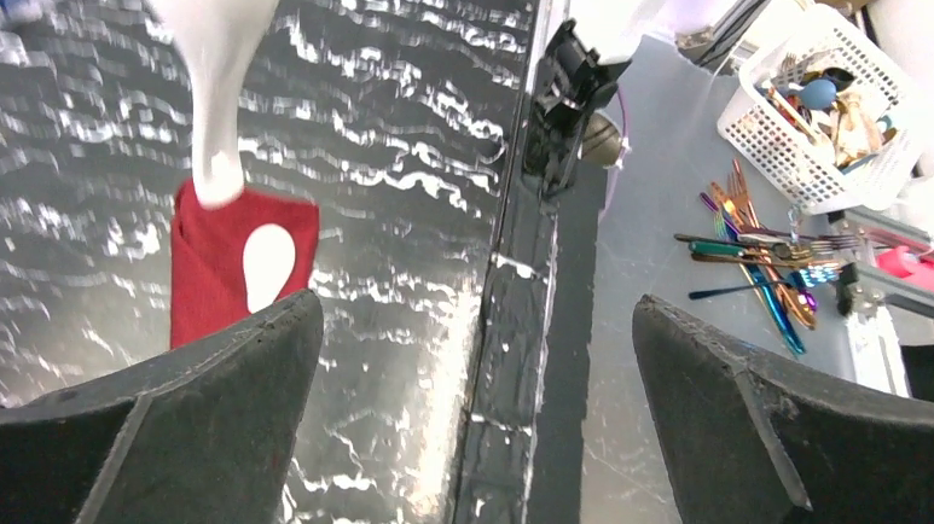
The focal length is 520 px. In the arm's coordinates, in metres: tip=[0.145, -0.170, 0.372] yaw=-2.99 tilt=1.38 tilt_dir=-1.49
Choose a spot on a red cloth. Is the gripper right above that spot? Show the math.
Red cloth: pixel (209, 231)
Spot straight below the gripper: (343, 445)
Gap right in the picture ≈ -0.142 m
Gap up in the picture ≈ 0.171 m
Picture right, in the arm's axes = (cos(yaw), sin(yaw)) = (cos(-2.99), sin(-2.99)) = (-0.989, -0.151)
Picture up, in the arm's axes = (-sin(yaw), cos(yaw)) = (0.151, -0.989)
Move = gap right × picture right + gap up × picture up = -0.142 × (-0.989, -0.151) + 0.171 × (0.151, -0.989) = (0.166, -0.148) m
New position = tip + move = (0.145, -0.170) + (0.166, -0.148) = (0.311, -0.318) m
Distance to move = √(0.166² + (-0.148)²) = 0.222 m
Lined up (within 0.02 m)? 0.222 ≥ 0.02, so no
